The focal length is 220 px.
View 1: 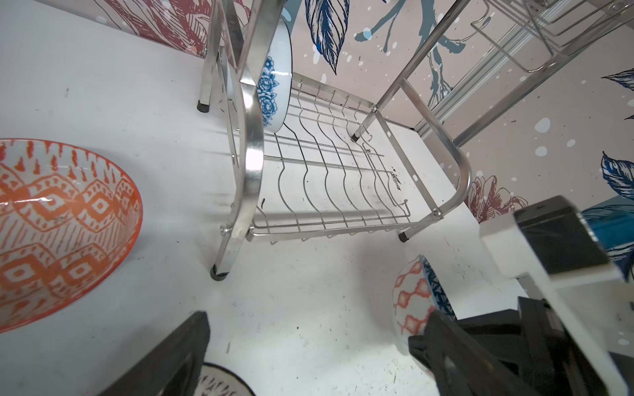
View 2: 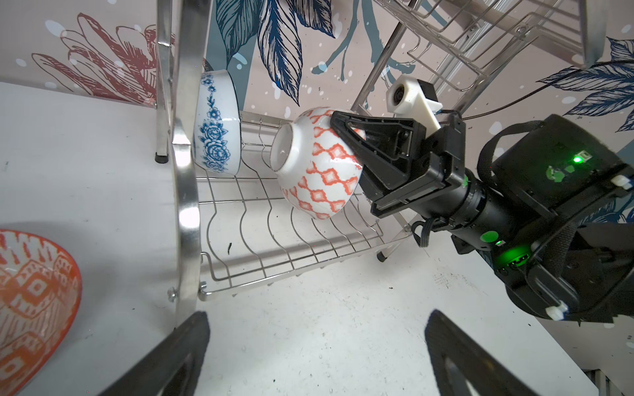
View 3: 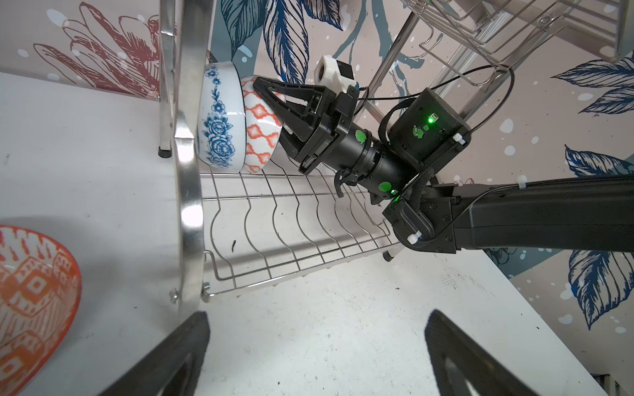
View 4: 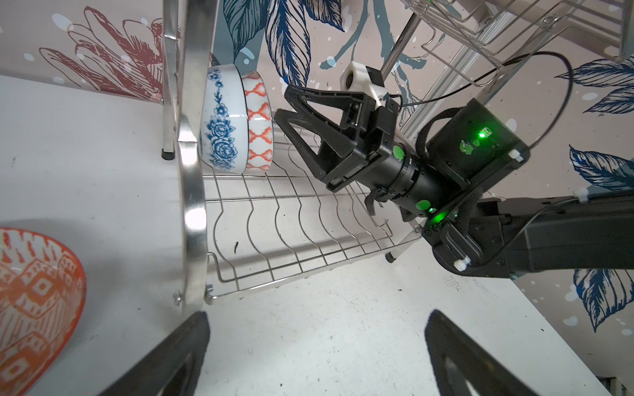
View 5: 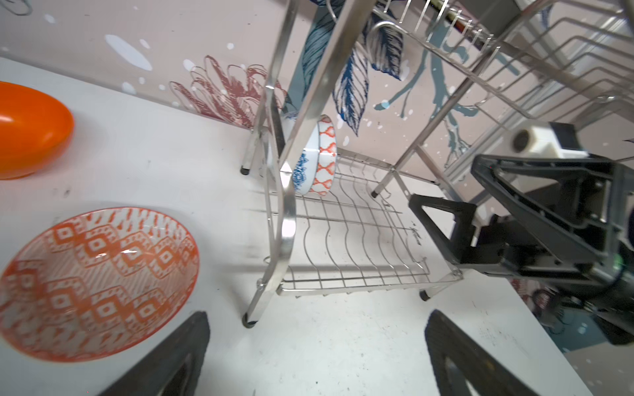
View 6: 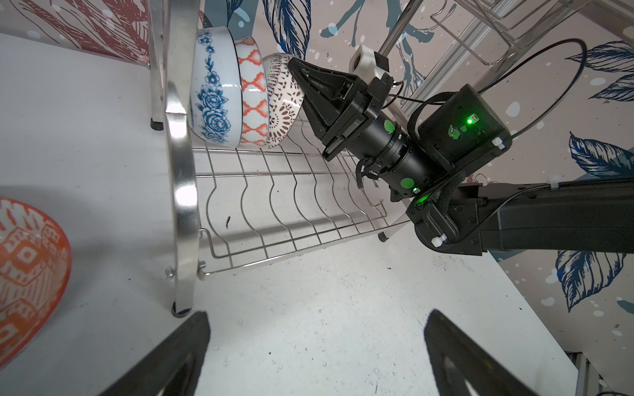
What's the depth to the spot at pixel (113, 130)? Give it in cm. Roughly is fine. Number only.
27
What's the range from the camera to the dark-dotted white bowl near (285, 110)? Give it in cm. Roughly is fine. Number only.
25
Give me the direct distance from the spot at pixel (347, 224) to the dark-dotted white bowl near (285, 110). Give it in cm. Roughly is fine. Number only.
21
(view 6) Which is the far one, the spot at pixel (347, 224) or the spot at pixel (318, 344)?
spot at pixel (347, 224)
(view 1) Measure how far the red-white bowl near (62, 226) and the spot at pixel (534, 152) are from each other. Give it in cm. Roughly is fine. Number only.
87
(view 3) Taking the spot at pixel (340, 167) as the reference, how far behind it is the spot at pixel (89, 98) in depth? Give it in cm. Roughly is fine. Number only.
6
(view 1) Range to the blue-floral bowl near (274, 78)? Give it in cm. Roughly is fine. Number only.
22
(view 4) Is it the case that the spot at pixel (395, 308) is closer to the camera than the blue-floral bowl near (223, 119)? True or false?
false
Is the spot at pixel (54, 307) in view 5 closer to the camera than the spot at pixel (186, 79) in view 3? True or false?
false
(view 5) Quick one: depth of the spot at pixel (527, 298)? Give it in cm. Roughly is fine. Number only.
60
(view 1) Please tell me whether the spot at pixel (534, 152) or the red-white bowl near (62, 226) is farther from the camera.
spot at pixel (534, 152)
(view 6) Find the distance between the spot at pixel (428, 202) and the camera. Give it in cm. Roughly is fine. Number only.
24
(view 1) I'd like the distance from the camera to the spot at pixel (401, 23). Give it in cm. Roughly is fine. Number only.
51
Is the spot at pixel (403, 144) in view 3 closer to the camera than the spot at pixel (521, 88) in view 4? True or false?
true
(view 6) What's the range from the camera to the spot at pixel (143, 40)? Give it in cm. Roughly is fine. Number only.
37
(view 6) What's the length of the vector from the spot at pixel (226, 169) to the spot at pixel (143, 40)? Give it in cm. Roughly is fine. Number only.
26
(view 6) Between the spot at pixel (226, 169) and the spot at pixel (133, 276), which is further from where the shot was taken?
spot at pixel (226, 169)
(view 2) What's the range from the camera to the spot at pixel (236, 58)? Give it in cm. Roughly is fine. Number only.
44
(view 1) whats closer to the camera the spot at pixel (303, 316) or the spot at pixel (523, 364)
spot at pixel (523, 364)
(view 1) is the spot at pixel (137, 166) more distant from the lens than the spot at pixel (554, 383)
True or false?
true
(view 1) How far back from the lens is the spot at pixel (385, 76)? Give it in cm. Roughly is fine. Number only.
62
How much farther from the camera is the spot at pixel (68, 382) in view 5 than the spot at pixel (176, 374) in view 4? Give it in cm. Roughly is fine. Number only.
9
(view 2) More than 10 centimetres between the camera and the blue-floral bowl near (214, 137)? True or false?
true
